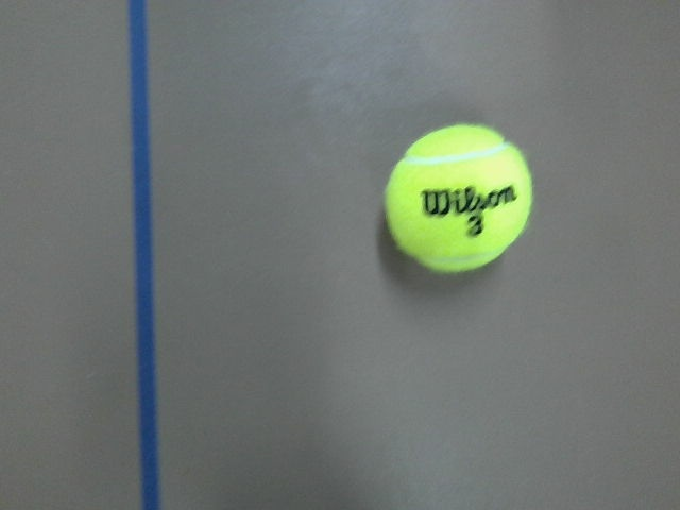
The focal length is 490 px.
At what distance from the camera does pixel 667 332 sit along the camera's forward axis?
0.901ft

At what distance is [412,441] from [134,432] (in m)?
0.15

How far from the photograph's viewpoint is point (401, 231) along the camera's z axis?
0.757 ft

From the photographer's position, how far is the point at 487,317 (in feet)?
0.89

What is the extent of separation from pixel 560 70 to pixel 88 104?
0.27m

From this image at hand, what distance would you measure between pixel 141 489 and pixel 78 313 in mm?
102

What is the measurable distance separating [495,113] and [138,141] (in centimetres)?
19.9

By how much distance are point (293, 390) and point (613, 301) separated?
185mm

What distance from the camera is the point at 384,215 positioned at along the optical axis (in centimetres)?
27.3

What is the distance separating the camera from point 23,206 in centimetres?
26.9

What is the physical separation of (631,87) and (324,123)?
0.575 feet

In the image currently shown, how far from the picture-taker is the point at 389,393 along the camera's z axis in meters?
0.27

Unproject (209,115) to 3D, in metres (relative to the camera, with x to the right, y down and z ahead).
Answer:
(-0.072, -0.077, 0.272)

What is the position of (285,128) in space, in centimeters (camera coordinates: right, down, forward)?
(-3.1, -7.0, 27.3)

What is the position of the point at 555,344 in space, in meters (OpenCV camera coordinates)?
(0.120, 0.051, 0.273)

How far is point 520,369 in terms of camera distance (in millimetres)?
272

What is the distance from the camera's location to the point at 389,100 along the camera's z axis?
0.27 m

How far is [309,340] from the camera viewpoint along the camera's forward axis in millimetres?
270
